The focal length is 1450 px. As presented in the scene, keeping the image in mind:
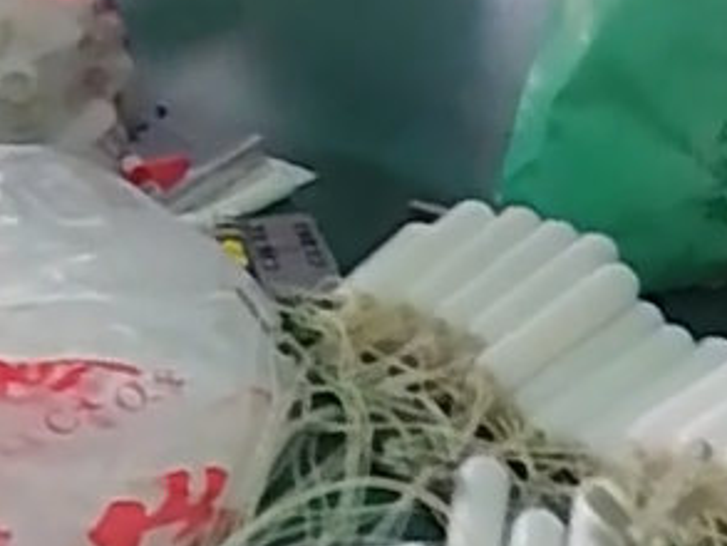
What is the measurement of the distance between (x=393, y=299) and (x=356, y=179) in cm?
21.7

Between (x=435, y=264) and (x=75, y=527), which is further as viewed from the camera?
(x=435, y=264)

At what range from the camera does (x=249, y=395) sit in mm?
558

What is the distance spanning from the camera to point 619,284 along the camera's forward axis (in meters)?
0.600

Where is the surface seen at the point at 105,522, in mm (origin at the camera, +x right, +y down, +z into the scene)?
(-86, 83, 500)

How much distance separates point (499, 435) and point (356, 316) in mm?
88

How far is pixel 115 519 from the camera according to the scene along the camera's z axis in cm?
50.2

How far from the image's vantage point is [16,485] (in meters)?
0.507

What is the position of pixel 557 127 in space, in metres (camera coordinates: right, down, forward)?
(0.092, -0.069, 0.686)

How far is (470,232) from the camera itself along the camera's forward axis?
2.086ft

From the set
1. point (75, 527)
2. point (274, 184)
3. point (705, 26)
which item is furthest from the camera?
point (274, 184)

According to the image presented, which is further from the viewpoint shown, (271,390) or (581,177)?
(581,177)

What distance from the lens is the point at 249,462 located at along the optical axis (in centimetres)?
54.0

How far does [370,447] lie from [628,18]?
23.2 centimetres

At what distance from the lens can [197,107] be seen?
93.0 centimetres

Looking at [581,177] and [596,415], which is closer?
[596,415]

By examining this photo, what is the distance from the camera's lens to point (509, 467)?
0.535 m

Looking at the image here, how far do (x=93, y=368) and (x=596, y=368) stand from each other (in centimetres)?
19.3

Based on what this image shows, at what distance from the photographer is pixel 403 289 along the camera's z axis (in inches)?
23.65

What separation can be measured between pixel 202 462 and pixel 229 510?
0.063ft

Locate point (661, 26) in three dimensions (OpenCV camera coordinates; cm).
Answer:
(13.2, -10.9, 63.2)

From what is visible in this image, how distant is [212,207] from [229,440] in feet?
0.803

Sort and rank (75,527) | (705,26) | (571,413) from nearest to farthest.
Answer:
(75,527) → (571,413) → (705,26)
